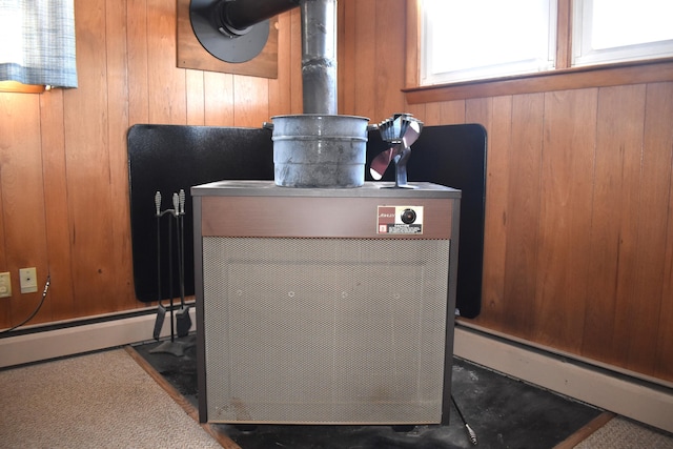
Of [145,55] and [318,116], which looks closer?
[318,116]

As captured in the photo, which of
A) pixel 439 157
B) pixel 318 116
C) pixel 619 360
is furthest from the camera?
pixel 439 157

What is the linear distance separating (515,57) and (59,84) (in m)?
1.78

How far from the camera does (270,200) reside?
1.55 metres

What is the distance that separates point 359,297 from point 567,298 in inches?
35.4

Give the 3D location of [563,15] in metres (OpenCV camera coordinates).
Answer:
(0.81, -0.75, 1.94)

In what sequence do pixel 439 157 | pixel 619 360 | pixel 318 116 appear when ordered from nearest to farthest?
pixel 318 116 < pixel 619 360 < pixel 439 157

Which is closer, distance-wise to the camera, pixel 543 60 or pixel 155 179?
pixel 543 60

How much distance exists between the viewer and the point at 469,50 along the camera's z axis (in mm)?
2301

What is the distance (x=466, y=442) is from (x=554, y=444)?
0.27 metres

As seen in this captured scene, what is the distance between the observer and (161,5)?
243 centimetres

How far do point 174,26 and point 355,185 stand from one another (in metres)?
1.38

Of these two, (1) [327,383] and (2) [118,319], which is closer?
(1) [327,383]

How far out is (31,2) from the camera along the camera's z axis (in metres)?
1.98

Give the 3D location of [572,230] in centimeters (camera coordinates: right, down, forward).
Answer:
(86, 2, 197)

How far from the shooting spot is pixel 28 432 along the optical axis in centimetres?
170

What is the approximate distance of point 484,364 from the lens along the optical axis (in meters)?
2.25

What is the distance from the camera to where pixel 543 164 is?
205 centimetres

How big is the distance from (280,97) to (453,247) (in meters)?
1.56

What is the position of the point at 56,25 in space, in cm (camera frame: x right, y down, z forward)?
(-106, -75, 204)

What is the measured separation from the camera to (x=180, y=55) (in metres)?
2.48

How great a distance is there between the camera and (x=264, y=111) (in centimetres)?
276

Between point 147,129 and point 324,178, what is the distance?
1183mm
